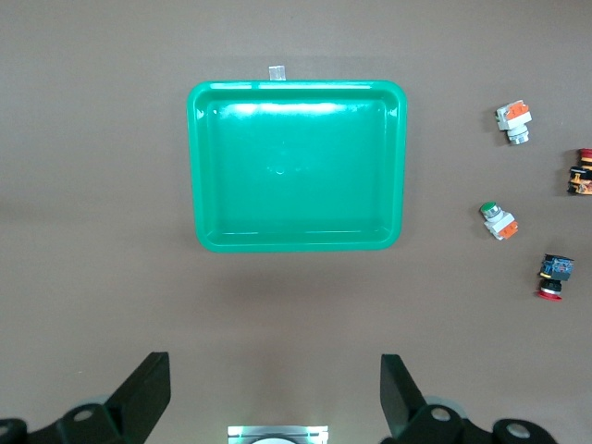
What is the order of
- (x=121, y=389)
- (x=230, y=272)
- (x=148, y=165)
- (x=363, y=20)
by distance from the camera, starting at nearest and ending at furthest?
(x=121, y=389) < (x=363, y=20) < (x=148, y=165) < (x=230, y=272)

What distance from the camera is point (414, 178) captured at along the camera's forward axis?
1.965ft

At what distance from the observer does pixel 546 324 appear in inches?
26.38

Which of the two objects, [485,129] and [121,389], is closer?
[121,389]

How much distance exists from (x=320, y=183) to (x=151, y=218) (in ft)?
0.95

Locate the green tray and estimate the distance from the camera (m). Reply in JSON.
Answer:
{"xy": [296, 92], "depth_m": 0.549}

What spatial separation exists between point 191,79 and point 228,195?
0.19 metres

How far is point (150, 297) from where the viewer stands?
63.2cm

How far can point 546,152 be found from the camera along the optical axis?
1.952 feet

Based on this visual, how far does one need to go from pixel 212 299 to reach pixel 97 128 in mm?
338

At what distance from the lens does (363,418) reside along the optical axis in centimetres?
70.6

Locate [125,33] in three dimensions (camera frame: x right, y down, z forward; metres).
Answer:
(-0.261, -0.289, 0.533)

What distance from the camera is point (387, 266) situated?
24.92 inches

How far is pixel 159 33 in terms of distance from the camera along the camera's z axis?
1.755ft

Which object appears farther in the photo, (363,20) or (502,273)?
(502,273)

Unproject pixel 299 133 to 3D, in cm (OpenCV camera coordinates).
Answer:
(0.1, -14.8, 57.6)

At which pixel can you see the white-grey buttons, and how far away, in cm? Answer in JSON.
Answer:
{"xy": [498, 220], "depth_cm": 60.1}

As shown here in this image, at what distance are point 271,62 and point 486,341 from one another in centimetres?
62.9

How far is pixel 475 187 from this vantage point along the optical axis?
0.60m
